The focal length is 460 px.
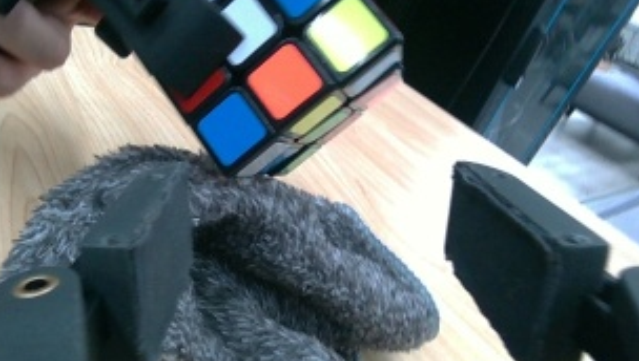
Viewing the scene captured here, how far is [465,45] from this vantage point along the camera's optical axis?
1352 mm

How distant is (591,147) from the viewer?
3047 mm

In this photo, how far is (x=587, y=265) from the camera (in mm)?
71

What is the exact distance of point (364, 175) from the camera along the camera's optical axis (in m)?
0.378

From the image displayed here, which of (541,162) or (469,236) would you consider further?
(541,162)

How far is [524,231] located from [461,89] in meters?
1.424

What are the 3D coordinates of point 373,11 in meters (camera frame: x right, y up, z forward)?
(0.013, 0.041, 0.111)

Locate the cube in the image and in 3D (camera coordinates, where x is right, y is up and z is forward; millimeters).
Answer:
(291,43), at (-7, 34, 113)

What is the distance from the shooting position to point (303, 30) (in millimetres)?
113

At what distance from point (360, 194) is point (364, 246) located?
142 millimetres

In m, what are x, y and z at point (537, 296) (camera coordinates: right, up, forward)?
(0.034, -0.018, 0.074)

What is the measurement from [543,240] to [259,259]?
119 millimetres

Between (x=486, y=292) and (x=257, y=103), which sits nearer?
(x=486, y=292)

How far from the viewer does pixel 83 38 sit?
41.0 centimetres

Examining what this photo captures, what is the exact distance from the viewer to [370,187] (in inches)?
14.34

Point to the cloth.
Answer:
(280, 294)

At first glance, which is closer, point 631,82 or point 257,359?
point 257,359

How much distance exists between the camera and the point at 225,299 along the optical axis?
0.563ft

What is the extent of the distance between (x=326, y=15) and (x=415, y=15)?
139.2 cm
